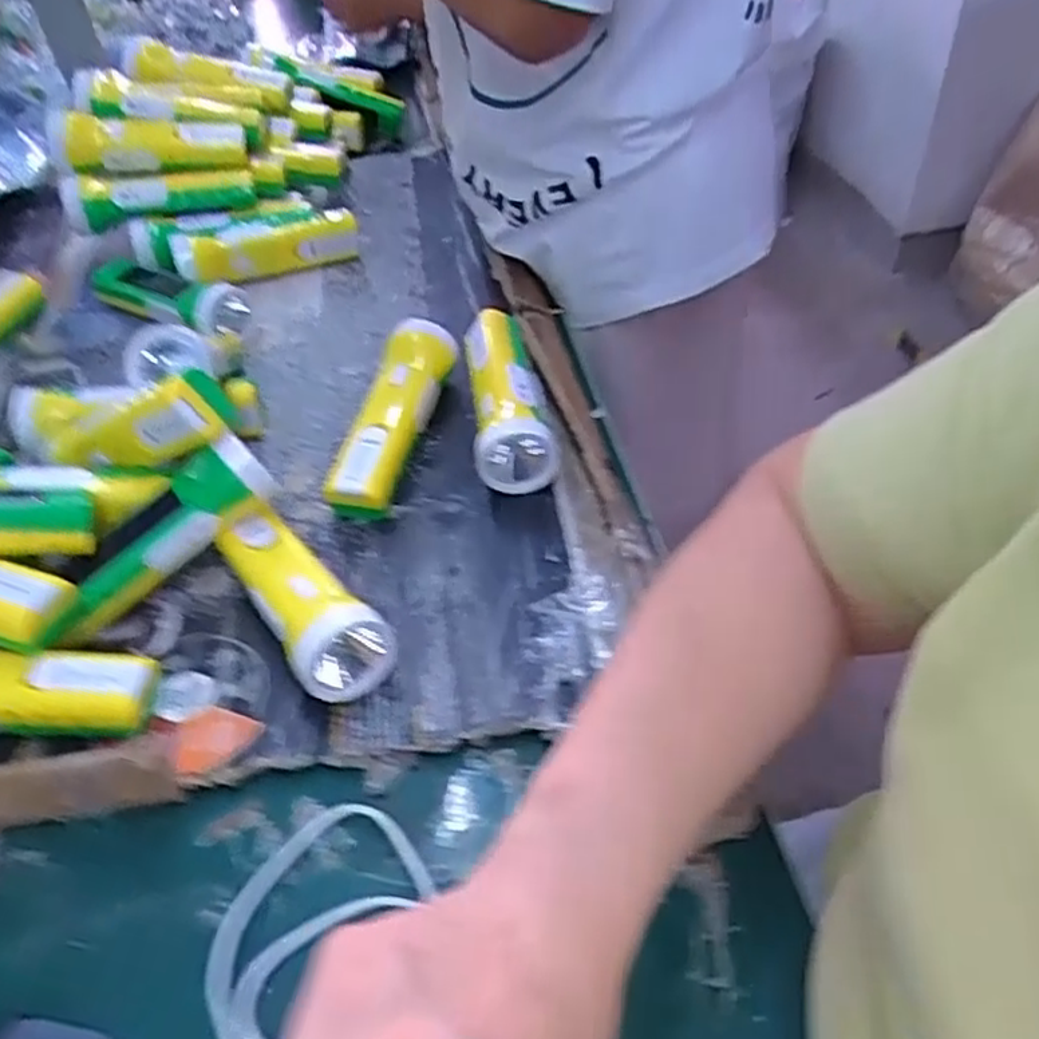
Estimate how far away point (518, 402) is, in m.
0.606
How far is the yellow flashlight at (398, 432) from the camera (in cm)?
62.0
